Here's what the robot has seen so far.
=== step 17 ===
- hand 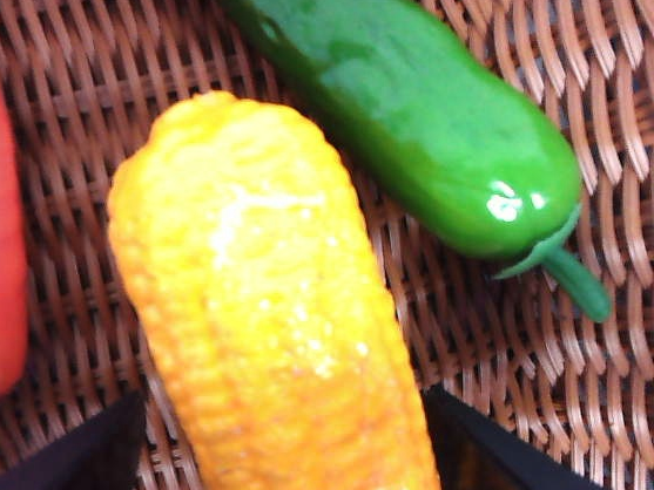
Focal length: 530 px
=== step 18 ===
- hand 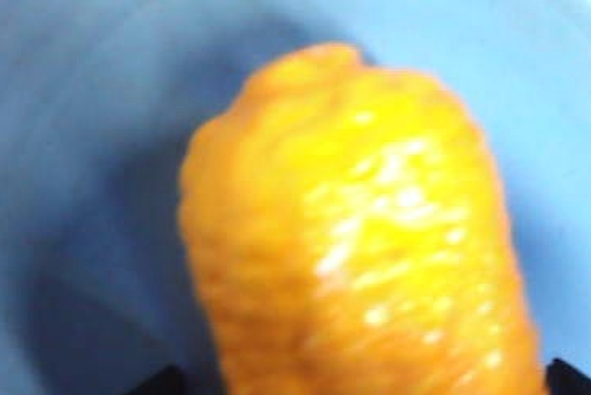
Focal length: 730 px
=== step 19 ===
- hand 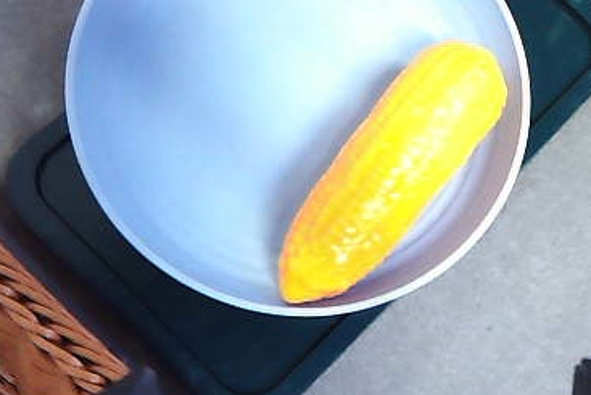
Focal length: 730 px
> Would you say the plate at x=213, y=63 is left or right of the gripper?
left
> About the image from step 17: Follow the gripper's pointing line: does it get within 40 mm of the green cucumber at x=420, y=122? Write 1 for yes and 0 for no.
0
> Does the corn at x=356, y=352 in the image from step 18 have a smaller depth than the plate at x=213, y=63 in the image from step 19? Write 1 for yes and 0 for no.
1
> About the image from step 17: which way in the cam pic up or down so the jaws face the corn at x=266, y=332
up
